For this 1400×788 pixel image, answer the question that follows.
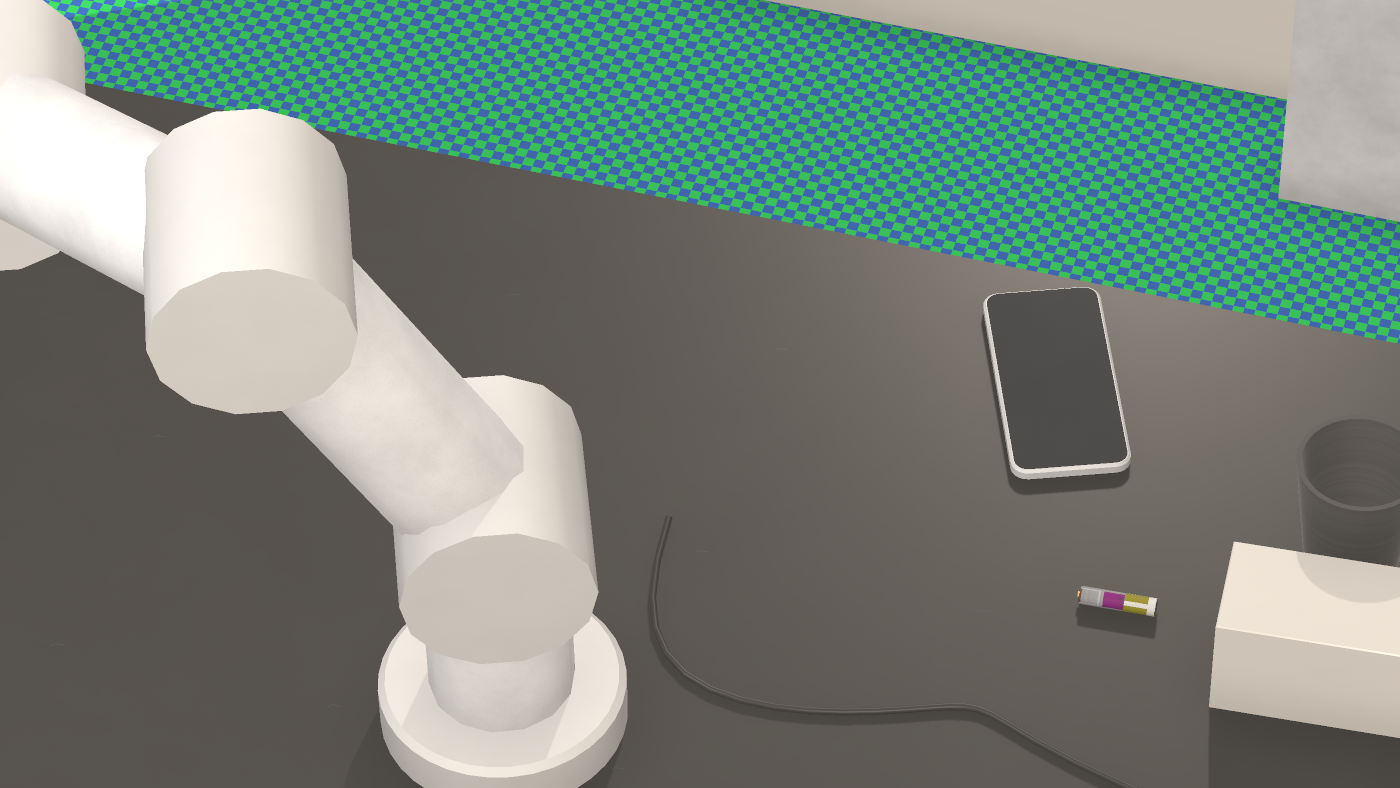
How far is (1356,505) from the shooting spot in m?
3.083

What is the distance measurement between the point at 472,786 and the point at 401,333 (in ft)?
1.007

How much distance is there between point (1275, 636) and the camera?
2.968 metres

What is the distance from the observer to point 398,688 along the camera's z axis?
299.7 cm

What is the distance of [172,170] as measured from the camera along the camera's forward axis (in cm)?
273.4

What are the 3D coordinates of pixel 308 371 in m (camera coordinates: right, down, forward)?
(-0.197, -0.011, 2.726)

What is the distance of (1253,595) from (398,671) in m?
0.475

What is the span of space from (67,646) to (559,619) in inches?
13.31

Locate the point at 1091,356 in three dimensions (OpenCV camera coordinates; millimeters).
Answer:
(231, -22, 3197)

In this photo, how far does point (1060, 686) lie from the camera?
3036 millimetres

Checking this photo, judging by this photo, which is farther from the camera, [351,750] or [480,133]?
[480,133]

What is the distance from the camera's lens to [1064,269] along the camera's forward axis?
4.448 m

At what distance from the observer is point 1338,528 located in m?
3.013

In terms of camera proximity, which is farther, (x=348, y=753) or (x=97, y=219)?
(x=348, y=753)

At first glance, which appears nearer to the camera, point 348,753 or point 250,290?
point 250,290

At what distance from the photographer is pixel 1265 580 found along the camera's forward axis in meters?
2.995

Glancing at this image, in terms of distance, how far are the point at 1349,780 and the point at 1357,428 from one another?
0.666 feet
